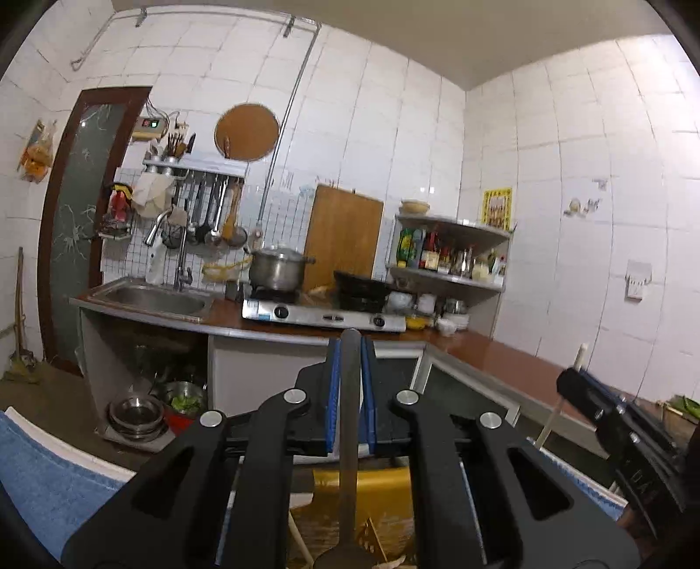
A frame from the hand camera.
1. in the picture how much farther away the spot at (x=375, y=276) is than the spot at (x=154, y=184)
The spot at (x=375, y=276) is 69.2 cm farther back.
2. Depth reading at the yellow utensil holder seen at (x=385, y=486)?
It's roughly 15.9 cm from the lens.
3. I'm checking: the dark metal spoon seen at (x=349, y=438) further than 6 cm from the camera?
Yes
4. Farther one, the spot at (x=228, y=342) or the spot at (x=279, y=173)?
The spot at (x=279, y=173) is the farther one.
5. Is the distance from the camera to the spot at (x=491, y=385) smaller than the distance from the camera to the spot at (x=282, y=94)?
Yes
